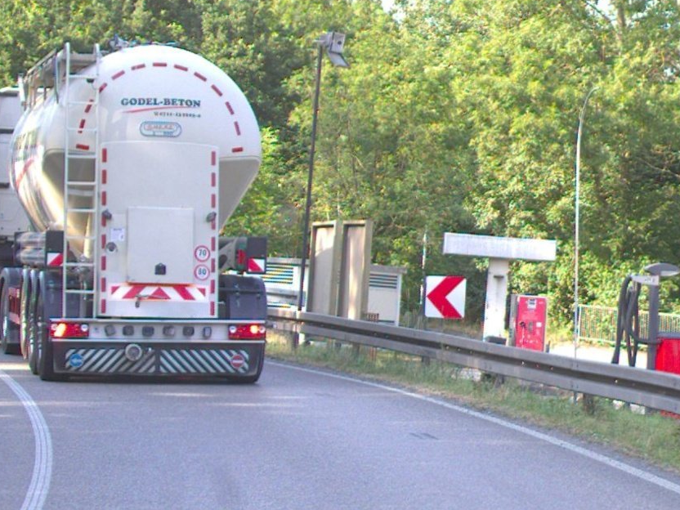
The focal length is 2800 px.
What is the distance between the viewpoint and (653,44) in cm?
7123

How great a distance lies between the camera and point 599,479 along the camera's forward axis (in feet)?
63.2

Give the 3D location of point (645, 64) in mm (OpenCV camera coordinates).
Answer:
(7702, -4773, 70465)

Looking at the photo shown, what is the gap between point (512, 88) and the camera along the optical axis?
6916cm

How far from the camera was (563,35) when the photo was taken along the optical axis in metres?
71.6

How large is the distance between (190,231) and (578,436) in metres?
8.19

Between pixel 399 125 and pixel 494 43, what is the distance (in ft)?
35.9

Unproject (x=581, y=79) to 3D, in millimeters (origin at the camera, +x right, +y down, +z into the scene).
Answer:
(6014, -4338, 69550)

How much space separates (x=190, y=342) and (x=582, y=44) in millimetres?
41377

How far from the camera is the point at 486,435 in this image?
2393 centimetres

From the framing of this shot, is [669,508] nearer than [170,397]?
Yes

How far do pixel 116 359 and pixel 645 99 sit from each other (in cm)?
4000

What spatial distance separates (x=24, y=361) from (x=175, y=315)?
15.3 ft

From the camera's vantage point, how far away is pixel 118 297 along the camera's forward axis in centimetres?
3105

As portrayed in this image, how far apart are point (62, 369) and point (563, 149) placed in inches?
1515

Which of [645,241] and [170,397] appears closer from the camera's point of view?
[170,397]

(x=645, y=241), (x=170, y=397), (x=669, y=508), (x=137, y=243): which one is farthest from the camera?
(x=645, y=241)

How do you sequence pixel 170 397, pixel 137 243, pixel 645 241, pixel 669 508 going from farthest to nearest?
pixel 645 241, pixel 137 243, pixel 170 397, pixel 669 508

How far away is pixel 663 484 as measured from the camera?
1883 cm

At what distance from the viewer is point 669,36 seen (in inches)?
2809

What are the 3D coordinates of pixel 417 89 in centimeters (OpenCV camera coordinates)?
(169, -358, 6095)

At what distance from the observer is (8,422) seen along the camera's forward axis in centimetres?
2464
